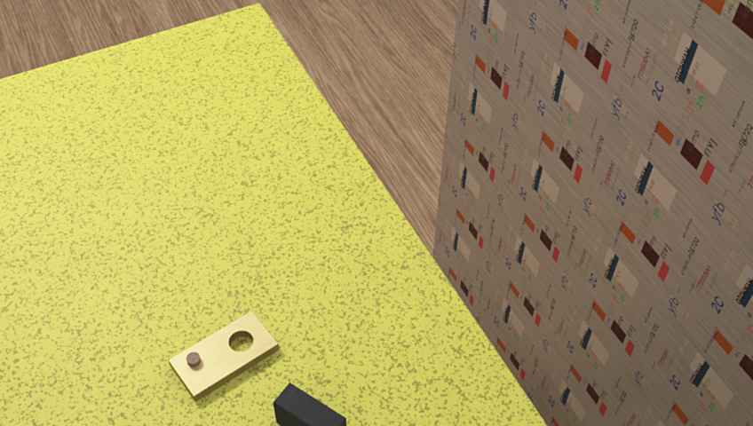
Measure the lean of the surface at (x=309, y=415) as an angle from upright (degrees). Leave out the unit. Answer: 90
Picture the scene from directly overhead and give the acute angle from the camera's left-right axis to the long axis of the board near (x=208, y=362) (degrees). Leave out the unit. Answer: 37
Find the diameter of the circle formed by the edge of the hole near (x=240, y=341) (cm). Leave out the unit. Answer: 2
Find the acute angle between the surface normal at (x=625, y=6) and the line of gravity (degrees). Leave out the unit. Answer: 90
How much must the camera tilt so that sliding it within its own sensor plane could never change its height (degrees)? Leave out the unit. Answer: 40
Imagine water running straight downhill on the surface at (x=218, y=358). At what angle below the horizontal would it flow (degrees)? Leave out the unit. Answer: 0
